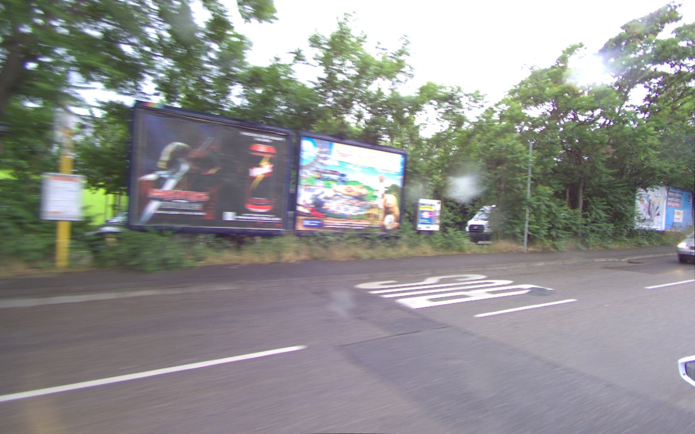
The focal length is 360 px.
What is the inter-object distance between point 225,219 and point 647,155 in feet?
58.9

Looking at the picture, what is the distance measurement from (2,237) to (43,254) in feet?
2.41

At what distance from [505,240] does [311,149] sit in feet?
28.2

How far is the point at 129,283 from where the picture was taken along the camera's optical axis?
20.8ft

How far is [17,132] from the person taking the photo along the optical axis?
6768mm

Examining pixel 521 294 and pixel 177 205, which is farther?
pixel 177 205

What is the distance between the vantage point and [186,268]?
7.90 metres

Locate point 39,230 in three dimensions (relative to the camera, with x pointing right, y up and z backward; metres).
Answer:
(-6.13, -0.22, -7.04)

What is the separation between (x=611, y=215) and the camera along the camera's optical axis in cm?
1932

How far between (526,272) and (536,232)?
18.6 ft

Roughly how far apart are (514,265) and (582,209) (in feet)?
25.6

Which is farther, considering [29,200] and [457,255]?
[457,255]

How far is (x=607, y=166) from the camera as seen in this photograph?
17177 millimetres

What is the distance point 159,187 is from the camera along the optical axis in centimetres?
829

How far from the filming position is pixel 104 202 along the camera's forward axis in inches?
891

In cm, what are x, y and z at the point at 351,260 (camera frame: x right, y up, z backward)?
(4, -106, -969)

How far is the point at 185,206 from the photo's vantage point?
8.57 metres

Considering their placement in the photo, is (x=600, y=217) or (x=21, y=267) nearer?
(x=21, y=267)

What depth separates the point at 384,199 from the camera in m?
11.5

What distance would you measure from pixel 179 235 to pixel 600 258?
14.8 meters

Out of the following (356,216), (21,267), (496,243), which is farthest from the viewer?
(496,243)

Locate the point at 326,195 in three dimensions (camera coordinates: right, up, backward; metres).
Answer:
(-0.68, 0.68, -10.43)

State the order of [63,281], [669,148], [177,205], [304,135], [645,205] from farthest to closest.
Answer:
[645,205], [669,148], [304,135], [177,205], [63,281]
